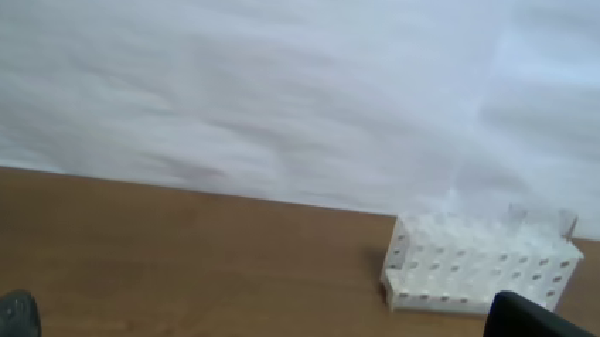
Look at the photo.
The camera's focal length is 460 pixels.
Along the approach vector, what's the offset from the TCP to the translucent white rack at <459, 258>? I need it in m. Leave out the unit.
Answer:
0.302
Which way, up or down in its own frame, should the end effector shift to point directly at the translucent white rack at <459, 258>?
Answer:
down
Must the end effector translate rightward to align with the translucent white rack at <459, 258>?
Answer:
Yes
